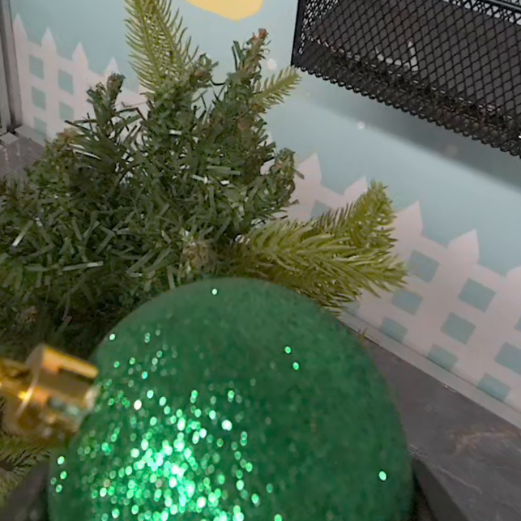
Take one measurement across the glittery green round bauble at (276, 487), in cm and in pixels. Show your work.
Real size ≈ 5.1 cm
Opposite edges: (50, 487), (411, 487)
Apparent size = 411 - 50 = 361 px
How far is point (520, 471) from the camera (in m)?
0.535
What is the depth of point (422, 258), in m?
0.601
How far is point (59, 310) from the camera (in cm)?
21.4
